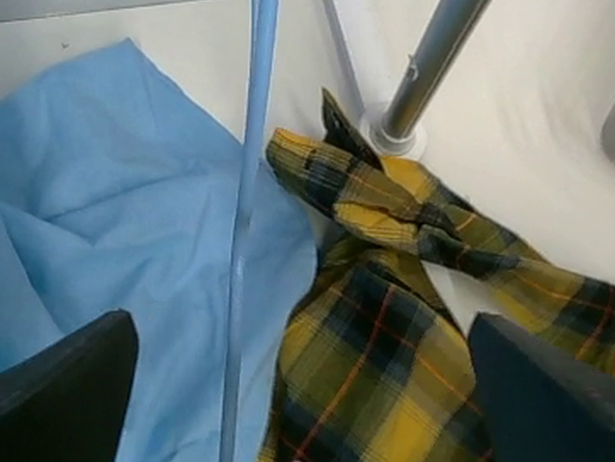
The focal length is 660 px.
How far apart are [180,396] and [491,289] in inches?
9.36

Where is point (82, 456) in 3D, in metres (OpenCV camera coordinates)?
(-0.040, 0.040, 0.117)

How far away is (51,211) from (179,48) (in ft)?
0.59

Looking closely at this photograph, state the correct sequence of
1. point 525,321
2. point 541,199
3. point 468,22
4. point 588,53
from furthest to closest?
point 588,53 > point 541,199 > point 525,321 > point 468,22

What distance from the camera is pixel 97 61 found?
505 mm

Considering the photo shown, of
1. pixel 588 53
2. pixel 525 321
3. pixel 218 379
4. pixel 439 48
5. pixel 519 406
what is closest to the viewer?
pixel 519 406

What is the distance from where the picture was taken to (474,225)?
496 millimetres

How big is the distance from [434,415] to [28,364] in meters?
0.38

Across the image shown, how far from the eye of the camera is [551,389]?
10.4cm

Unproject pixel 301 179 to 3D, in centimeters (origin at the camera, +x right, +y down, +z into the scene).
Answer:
(-0.4, -3.5, 45.3)

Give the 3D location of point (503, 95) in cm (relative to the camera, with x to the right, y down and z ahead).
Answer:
(17.0, -11.7, 57.5)

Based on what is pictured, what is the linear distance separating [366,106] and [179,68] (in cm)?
15.7

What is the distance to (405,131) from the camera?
485 mm

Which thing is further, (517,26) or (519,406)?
(517,26)

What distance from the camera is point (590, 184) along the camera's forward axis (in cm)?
56.0

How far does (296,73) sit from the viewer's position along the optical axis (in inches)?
21.99

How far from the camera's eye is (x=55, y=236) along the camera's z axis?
44.8 centimetres

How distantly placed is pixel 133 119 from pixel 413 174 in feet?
0.71

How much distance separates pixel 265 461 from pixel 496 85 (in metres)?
0.37

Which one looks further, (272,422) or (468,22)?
(272,422)

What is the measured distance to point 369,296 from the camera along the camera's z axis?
17.60 inches

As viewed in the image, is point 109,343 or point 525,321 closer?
point 109,343

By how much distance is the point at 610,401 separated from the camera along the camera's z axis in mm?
93
